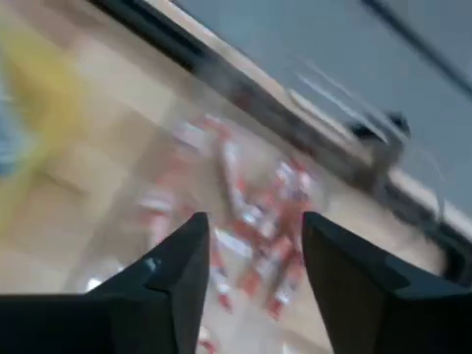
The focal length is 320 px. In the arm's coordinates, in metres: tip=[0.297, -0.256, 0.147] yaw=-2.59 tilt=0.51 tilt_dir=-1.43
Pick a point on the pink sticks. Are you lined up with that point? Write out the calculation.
Pink sticks: at (251, 231)
Where the gripper would land: (205, 216)
Offset right in the image ≈ 0.037 m
Offset up in the image ≈ -0.012 m
Image right, in the arm's axes = (cos(yaw), sin(yaw)) = (cos(-2.59), sin(-2.59)) = (-0.852, -0.524)
Image up, in the arm's axes = (-sin(yaw), cos(yaw)) = (0.524, -0.852)
Move = offset right × image right + offset up × image up = 0.037 × (-0.852, -0.524) + (-0.012) × (0.524, -0.852) = (-0.038, -0.009) m
Target = tip + move = (0.297, -0.256) + (-0.038, -0.009) = (0.259, -0.265) m
Distance to move = √((-0.038)² + (-0.009)²) = 0.039 m
Lined up (within 0.02 m)? 0.039 ≥ 0.02, so no
